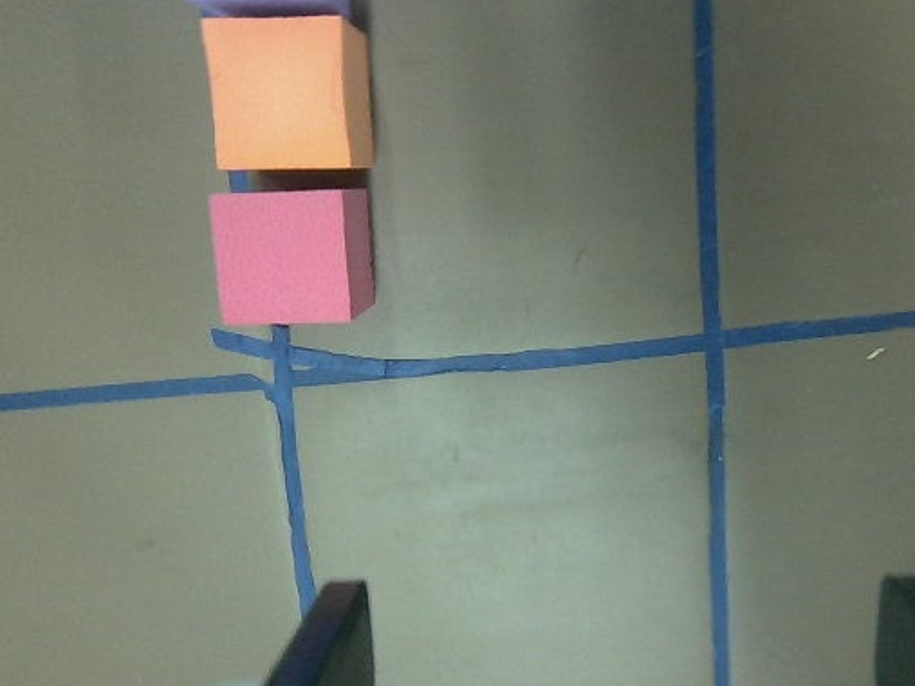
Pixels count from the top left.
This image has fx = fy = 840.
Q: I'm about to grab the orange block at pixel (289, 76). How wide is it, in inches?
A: It's about 2.8 inches across.
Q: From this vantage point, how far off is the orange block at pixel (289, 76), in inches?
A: Roughly 14.2 inches.
